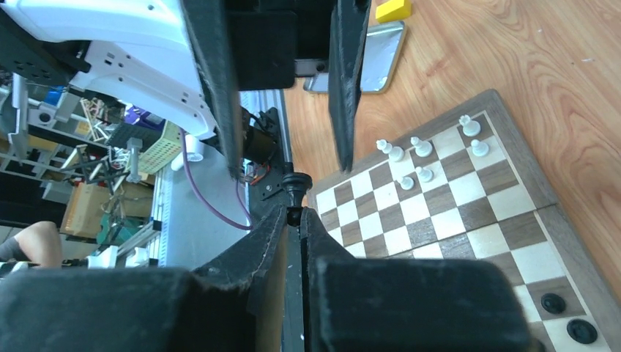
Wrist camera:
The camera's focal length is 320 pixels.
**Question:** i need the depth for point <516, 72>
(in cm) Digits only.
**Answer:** 35.9

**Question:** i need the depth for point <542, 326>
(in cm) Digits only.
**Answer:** 25.9

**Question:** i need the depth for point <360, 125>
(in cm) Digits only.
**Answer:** 49.7

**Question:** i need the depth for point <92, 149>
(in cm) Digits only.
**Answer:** 347.3

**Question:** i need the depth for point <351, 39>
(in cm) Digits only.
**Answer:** 15.0

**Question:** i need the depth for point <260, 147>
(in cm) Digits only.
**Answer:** 59.1

